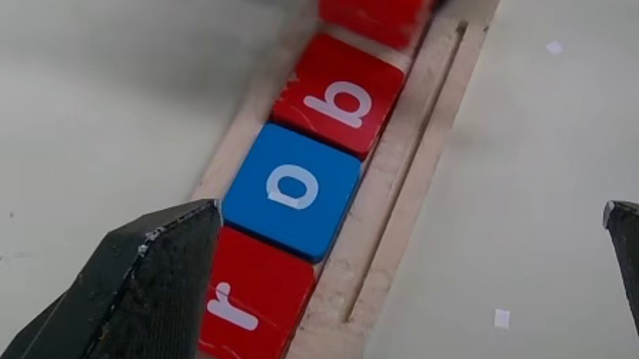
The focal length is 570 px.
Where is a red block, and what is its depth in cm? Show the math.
Pixel: (339, 95)
Opposite edges: (293, 74), (386, 118)
Span in pixels = sqrt((386 - 293)^2 + (118 - 74)^2) = 103 px
True span: about 3.0 cm
Distance from the camera = focal length * true span / span in pixels = 570 * 3.0 / 103 = 16.6 cm
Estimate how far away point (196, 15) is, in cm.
17.6
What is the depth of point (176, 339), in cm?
8.1
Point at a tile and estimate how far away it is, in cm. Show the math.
Pixel: (295, 185)
Opposite edges: (241, 168), (344, 214)
Span in pixels = sqrt((344 - 241)^2 + (214 - 168)^2) = 113 px
True span: about 3.1 cm
Distance from the camera = focal length * true span / span in pixels = 570 * 3.1 / 113 = 15.6 cm
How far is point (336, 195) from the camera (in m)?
0.15
